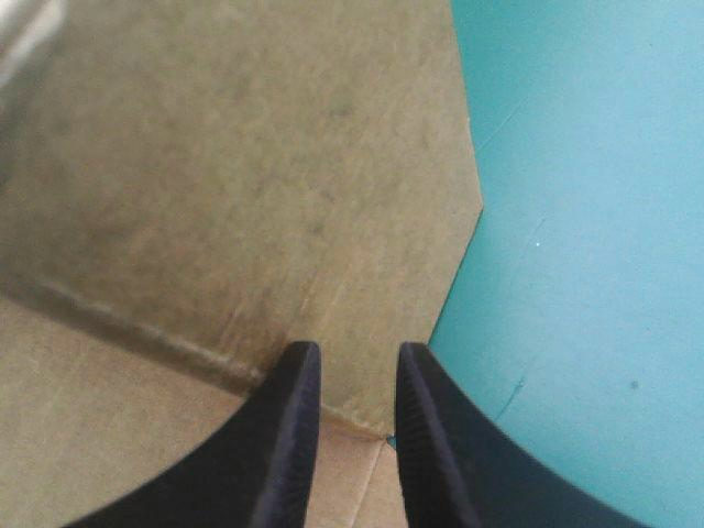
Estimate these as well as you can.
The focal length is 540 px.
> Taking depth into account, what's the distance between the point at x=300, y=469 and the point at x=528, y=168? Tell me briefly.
Straight line: 170 mm.
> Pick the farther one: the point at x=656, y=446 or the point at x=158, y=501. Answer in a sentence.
The point at x=656, y=446 is further away.
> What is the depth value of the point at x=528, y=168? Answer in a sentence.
Its depth is about 226 mm.
